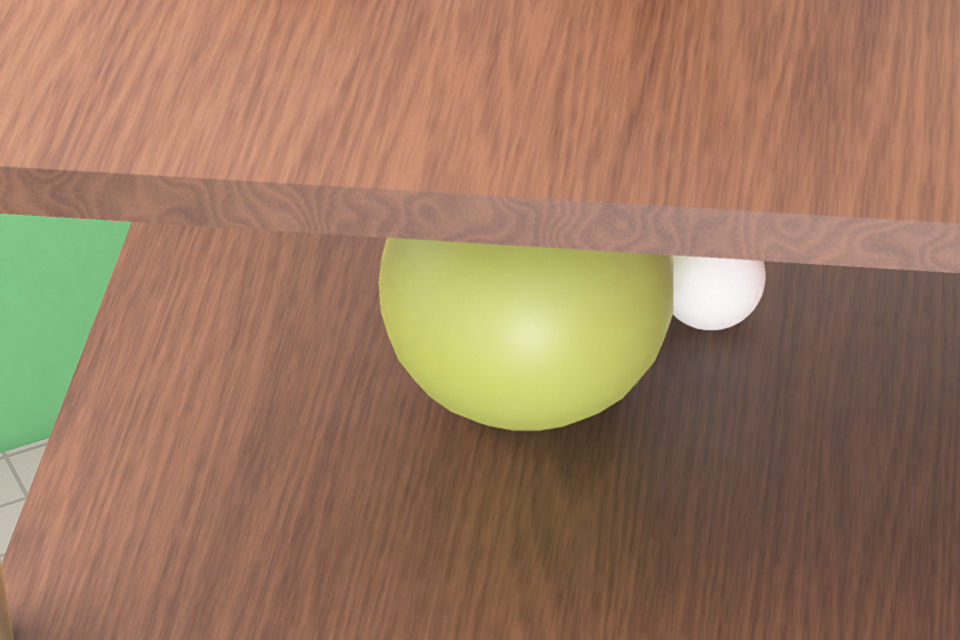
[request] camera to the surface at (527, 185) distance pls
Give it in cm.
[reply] The surface at (527, 185) sits about 68.4 centimetres away.
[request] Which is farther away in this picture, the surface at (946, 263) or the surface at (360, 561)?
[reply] The surface at (360, 561) sits farther back.
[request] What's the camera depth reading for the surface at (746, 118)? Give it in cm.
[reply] The depth is 70.1 centimetres.
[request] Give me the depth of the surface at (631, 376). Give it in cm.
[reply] Looks like 82.1 centimetres.
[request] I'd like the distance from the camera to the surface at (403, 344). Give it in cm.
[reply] 82.0 centimetres from the camera.
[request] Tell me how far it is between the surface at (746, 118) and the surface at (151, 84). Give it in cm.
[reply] I get 13.2 centimetres.
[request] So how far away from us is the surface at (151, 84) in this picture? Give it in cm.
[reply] 71.9 centimetres or so.
